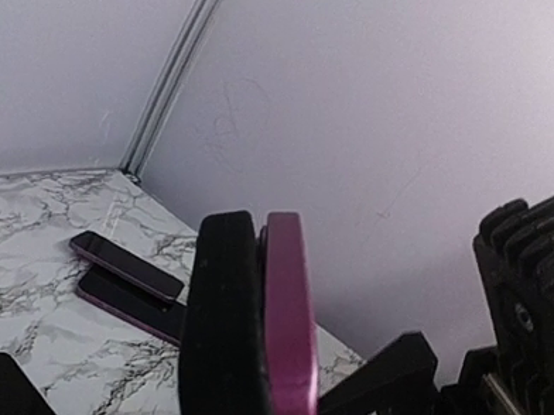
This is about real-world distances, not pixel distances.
<question>Distance between point (88, 352) and point (455, 21) please</question>
<answer>Roughly 64.9 centimetres.</answer>
<question>Which is closer to the camera if you compare point (443, 345) and point (88, 352)?</question>
<answer>Point (88, 352).</answer>
<question>Which is closer to the camera if you compare point (310, 92) and point (455, 21)?</question>
<answer>Point (455, 21).</answer>
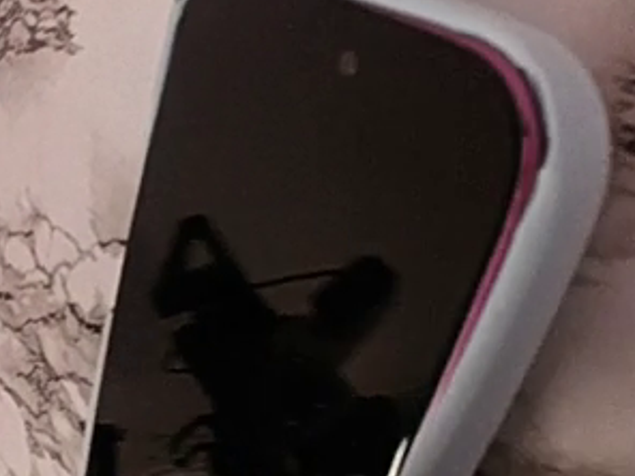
<question>Distance between point (348, 78) and point (125, 286) please</question>
<answer>Roughly 5.9 centimetres.</answer>
<question>Which is closer to the camera if you compare point (563, 112) and point (125, 286)?</question>
<answer>Point (563, 112).</answer>
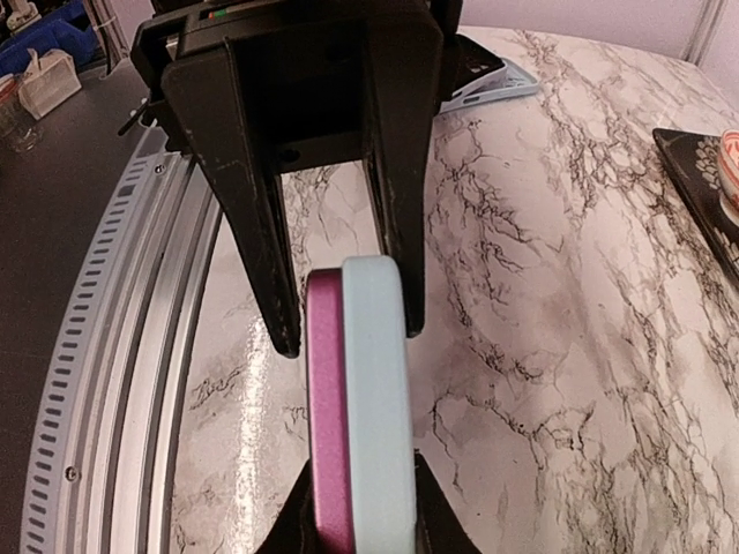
<question>Distance between point (243, 82) and point (22, 191) please</question>
<answer>Roughly 47.4 centimetres.</answer>
<question>Which is closer to the camera if you compare point (452, 427) and point (463, 19)?</question>
<answer>Point (452, 427).</answer>
